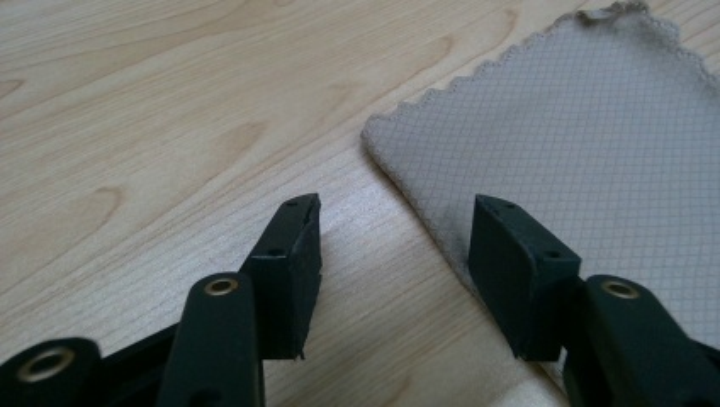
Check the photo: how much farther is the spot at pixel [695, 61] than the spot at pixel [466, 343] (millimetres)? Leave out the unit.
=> 45
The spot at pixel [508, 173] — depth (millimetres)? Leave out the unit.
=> 123
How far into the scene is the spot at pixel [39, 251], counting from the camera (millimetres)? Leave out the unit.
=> 108
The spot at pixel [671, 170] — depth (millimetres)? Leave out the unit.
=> 124
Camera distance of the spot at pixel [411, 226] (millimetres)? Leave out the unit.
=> 114
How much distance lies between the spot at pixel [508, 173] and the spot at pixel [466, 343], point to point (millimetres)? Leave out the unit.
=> 57
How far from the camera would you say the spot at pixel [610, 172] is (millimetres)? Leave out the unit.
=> 124
